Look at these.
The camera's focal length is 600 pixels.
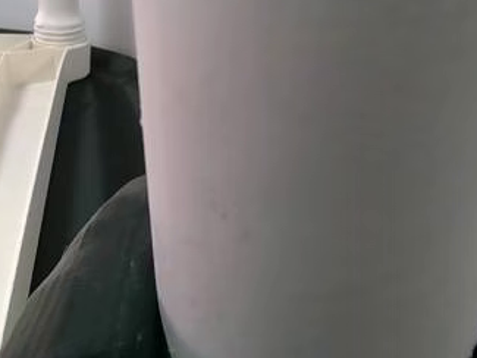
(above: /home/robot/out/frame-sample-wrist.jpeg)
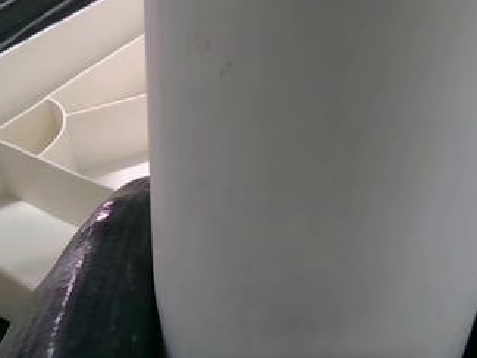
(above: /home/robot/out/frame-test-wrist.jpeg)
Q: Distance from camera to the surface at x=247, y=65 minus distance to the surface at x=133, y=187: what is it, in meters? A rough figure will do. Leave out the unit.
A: -0.03
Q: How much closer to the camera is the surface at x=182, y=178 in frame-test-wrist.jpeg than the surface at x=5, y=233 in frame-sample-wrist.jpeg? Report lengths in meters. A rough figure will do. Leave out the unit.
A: 0.28
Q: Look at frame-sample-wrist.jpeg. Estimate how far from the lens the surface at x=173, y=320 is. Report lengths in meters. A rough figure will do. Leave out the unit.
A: 0.06
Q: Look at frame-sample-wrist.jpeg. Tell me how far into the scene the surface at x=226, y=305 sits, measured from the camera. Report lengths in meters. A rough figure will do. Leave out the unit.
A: 0.06
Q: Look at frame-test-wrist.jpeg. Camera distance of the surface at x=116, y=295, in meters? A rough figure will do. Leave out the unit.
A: 0.06
